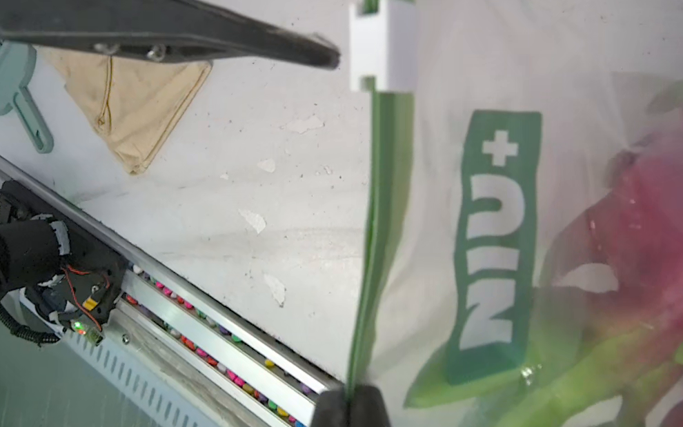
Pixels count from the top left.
in the picture how much farther away the point at (139, 317) is than the point at (245, 157)
1) 3.9 centimetres
2) 7.6 centimetres
3) 2.0 centimetres
2
Which is the more faraway one, the point at (83, 1) or the point at (173, 285)?
1) the point at (173, 285)
2) the point at (83, 1)
1
please estimate depth for the point at (113, 291)
1) 48.2 centimetres
2) 29.6 centimetres
1
depth of the point at (227, 387)
1) 26.8 centimetres
2) 16.2 centimetres
3) 44.2 centimetres
4) 9.8 centimetres
3
What's the straight distance from the point at (227, 387) over to the point at (113, 291)?
1) 15.1 centimetres
2) 60.8 centimetres
3) 121.7 centimetres
4) 30.3 centimetres
1
From this vantage point, how far off is the point at (236, 45)?
1) 10.8 centimetres
2) 6.0 centimetres
3) 1.9 centimetres
4) 3.4 centimetres
1
Give me the direct distance from the point at (236, 45) to the point at (83, 1).
1) 1.6 centimetres
2) 3.6 centimetres
3) 5.3 centimetres
4) 2.4 centimetres
2
